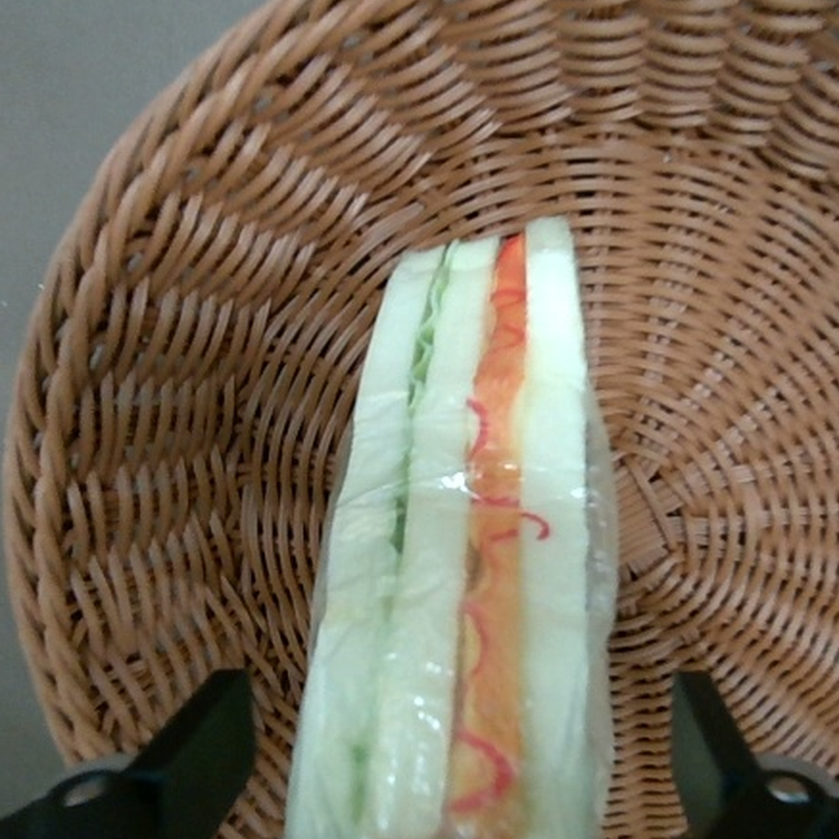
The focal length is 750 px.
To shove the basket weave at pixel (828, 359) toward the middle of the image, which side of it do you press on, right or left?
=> right
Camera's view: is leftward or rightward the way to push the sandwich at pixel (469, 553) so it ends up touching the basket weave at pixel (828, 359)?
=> rightward
